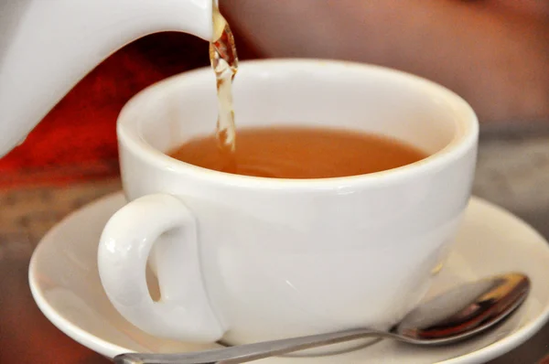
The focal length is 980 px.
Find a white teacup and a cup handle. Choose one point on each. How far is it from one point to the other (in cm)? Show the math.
White teacup: pixel (285, 221), depth ~ 23.2 cm
Cup handle: pixel (177, 260), depth ~ 24.0 cm
Gap in the image plane ~ 2.8 cm
Depth gap = 24.0 - 23.2 = 0.8 cm
Distance = sqrt(gap in the image plane**2 + depth gap**2) = sqrt(2.8**2 + 0.8**2) = 2.9 cm
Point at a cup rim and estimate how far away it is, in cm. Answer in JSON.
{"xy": [337, 182], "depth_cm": 23.0}
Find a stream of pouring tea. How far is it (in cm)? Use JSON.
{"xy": [224, 86], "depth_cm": 28.7}
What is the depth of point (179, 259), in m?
0.240
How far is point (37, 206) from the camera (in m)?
0.365
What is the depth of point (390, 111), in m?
0.309
